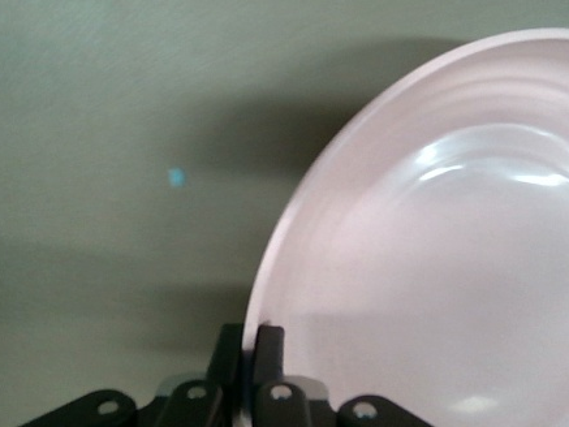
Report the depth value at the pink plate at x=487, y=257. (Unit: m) Roughly 0.182 m.
